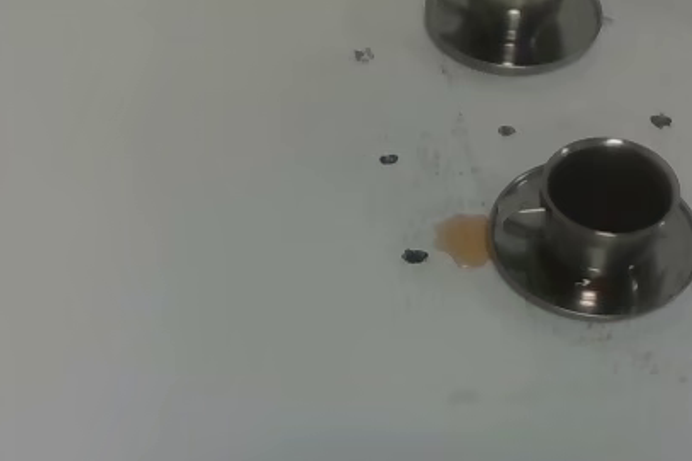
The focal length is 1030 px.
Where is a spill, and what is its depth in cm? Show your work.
Pixel: (459, 235)
Endpoints: (436, 241), (487, 241)
Span in pixels = 487 − 436 = 51 px
Real span ≈ 2.3 cm
Distance from the camera = focal length × real span / span in pixels = 1030 × 2.3 / 51 = 46.5 cm
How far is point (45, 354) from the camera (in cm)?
41.8
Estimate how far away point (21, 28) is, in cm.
53.5
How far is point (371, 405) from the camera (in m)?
0.41
